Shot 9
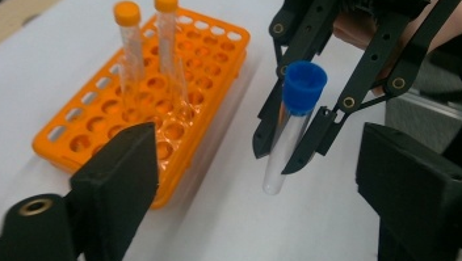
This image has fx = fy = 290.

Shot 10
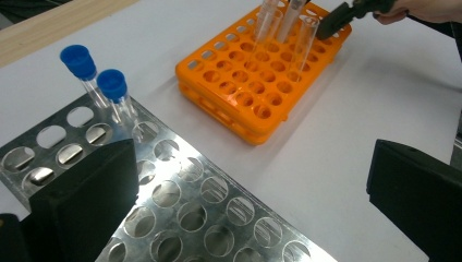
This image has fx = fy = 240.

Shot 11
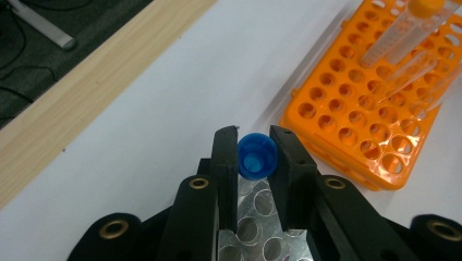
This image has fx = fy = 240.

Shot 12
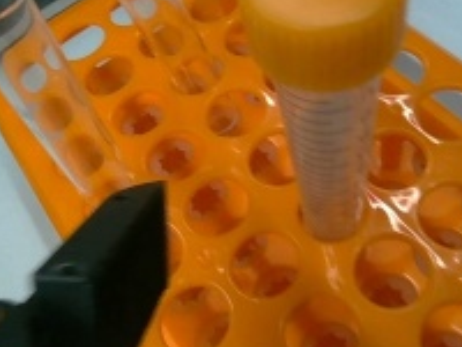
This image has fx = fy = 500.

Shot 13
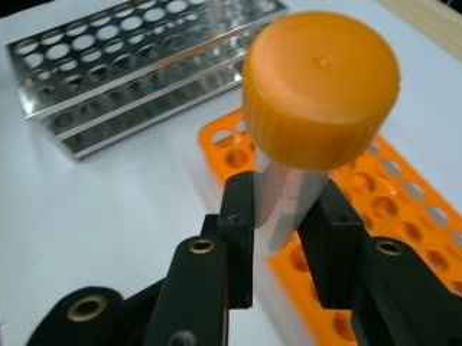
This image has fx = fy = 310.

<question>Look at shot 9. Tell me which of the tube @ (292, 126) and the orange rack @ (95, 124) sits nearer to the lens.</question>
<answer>tube</answer>
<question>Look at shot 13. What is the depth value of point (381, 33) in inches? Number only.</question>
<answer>14.4</answer>
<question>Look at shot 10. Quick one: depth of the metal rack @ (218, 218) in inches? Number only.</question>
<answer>6.2</answer>
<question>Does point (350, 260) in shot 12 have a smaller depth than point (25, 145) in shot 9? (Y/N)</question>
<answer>Y</answer>
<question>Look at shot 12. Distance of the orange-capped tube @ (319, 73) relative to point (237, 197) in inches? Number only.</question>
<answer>3.4</answer>
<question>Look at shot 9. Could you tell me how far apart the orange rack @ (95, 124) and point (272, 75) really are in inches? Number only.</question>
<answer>9.0</answer>
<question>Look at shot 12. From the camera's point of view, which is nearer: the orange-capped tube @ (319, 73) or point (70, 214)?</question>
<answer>orange-capped tube @ (319, 73)</answer>
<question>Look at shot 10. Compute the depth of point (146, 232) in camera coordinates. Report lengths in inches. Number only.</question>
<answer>5.8</answer>
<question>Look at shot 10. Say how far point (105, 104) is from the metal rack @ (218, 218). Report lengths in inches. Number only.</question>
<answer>5.0</answer>
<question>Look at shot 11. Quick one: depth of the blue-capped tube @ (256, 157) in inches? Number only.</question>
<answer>3.8</answer>
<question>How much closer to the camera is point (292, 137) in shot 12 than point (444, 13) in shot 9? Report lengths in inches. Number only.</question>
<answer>1.1</answer>
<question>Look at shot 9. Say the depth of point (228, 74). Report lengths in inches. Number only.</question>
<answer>12.5</answer>
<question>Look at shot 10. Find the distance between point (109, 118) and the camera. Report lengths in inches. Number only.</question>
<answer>7.3</answer>
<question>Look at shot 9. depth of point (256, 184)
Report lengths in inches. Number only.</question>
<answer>11.7</answer>
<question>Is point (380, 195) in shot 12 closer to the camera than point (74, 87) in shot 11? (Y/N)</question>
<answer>Y</answer>
